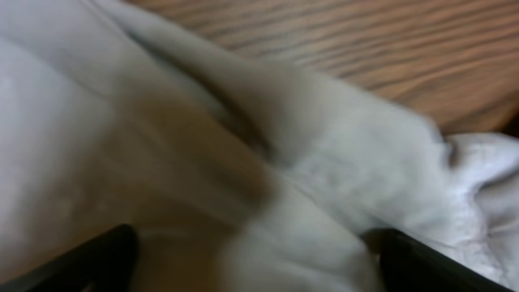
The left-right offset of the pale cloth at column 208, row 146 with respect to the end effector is 0.7 in to the left.
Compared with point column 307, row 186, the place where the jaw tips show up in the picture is lower.
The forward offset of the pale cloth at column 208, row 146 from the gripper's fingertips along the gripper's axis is 0.7 in.
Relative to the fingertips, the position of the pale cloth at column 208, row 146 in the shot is higher.
